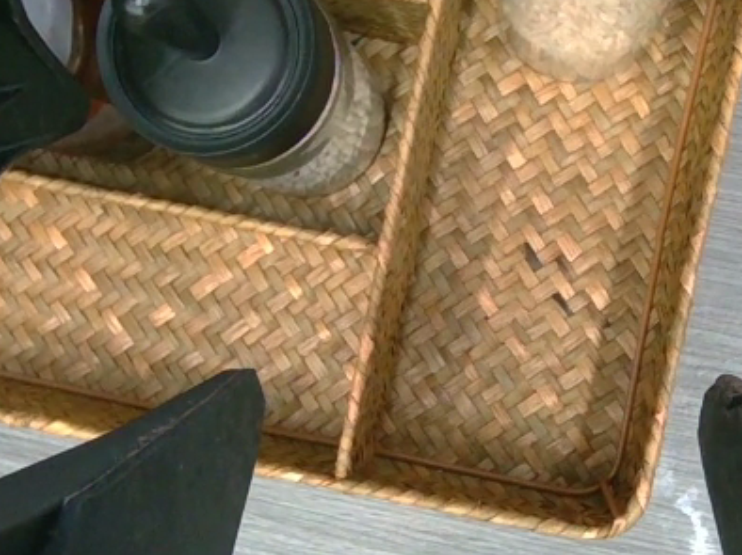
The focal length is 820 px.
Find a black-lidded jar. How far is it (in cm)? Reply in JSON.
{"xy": [236, 76], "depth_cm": 21.8}
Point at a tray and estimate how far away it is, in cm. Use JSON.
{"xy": [447, 303], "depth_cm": 32.9}
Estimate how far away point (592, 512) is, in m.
0.30
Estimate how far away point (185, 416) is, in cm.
11.7
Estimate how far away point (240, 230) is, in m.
0.33
